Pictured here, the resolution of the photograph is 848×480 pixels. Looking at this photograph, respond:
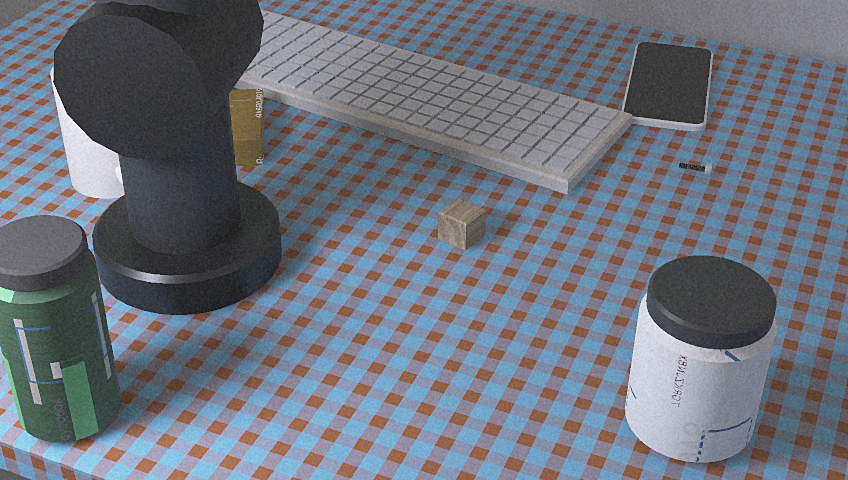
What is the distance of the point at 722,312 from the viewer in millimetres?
676

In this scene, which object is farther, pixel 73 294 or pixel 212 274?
pixel 212 274

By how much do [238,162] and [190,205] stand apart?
18.2 centimetres

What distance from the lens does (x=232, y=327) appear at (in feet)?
2.712

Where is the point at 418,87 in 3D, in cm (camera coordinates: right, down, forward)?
(-0.5, -13.7, 107.4)

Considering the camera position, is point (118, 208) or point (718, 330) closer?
point (718, 330)

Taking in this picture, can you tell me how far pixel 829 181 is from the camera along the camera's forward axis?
3.228ft

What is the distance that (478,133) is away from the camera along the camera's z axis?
100.9 centimetres

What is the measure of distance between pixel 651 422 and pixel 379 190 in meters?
0.339

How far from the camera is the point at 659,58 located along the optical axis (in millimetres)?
1143

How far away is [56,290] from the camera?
0.670 metres

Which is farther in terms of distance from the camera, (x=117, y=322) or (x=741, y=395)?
(x=117, y=322)

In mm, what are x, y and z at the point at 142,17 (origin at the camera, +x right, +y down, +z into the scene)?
(-168, -133, 715)

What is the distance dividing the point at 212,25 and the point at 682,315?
0.340 m

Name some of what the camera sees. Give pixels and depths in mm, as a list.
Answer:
- bolt (699,168): 987 mm
- phone (669,86): 1097 mm

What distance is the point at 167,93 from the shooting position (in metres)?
0.739

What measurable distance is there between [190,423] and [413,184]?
309 mm

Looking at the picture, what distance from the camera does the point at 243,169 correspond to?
99.2 cm
